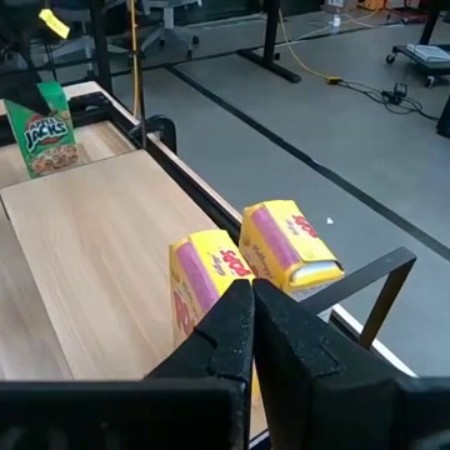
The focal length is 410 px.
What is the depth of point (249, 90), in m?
3.18
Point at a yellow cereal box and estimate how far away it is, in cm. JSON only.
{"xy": [288, 255], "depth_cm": 24.9}
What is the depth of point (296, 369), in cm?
6.5
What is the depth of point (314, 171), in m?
2.31
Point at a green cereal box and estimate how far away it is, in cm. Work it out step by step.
Pixel: (43, 133)
Opposite edges: (15, 138), (70, 119)
Apparent span = √((70 − 15)² + (138 − 119)²) = 58 px
True span ≈ 7.8 cm
Distance from the camera = focal length × true span ÷ apparent span = 410 × 7.8 ÷ 58 = 55.1 cm
